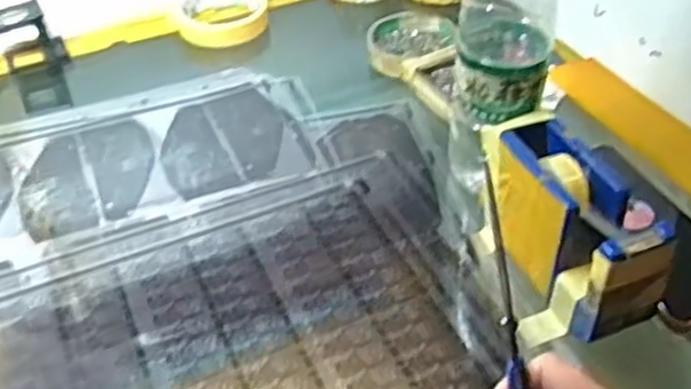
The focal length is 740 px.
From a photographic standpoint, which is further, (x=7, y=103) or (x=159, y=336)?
(x=7, y=103)

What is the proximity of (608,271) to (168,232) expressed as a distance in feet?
0.983

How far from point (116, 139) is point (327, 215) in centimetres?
20.2

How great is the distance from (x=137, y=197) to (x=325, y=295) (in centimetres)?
17.8

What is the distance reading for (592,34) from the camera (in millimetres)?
665

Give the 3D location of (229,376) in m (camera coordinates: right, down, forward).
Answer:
(-0.067, 0.105, 0.435)

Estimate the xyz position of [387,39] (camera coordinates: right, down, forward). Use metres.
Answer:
(0.041, -0.151, 0.720)

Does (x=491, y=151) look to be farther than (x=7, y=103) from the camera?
No

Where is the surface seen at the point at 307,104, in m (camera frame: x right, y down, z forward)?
(-0.033, -0.078, 0.647)

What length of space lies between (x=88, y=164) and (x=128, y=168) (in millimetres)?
34

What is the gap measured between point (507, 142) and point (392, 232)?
0.106 metres

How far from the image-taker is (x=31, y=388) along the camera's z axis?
43.6 centimetres

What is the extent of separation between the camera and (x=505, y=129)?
470mm

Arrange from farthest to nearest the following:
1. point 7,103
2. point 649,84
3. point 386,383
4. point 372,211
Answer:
point 7,103
point 649,84
point 372,211
point 386,383

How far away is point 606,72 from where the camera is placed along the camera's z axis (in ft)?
2.167

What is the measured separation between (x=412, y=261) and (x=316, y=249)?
0.067 metres

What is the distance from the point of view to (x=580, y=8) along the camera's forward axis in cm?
66.7

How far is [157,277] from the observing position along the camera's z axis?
1.637 ft

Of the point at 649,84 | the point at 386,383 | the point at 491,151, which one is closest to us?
the point at 386,383

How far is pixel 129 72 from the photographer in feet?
2.548

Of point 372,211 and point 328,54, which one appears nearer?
point 372,211

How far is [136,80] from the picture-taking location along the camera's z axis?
0.782 meters

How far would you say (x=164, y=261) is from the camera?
509mm
